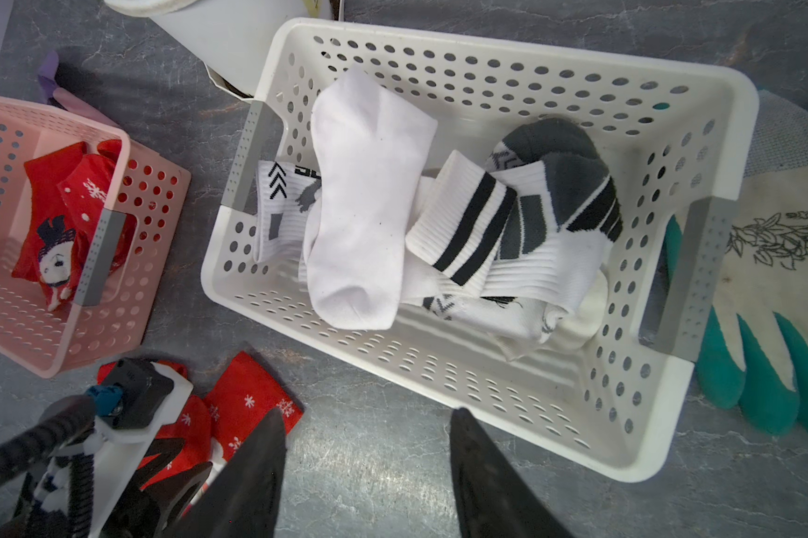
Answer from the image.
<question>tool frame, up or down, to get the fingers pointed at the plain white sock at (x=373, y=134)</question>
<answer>Up</answer>
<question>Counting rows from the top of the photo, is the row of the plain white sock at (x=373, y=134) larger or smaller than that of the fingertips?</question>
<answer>Smaller</answer>
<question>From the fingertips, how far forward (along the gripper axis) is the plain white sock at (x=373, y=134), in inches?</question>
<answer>About 6.8in</answer>
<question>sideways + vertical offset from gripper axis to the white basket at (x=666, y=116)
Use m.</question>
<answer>Right: 0.189m, up: 0.070m</answer>
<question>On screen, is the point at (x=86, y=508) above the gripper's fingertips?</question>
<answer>No</answer>
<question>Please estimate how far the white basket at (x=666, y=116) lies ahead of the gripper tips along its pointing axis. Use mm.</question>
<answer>About 152mm</answer>
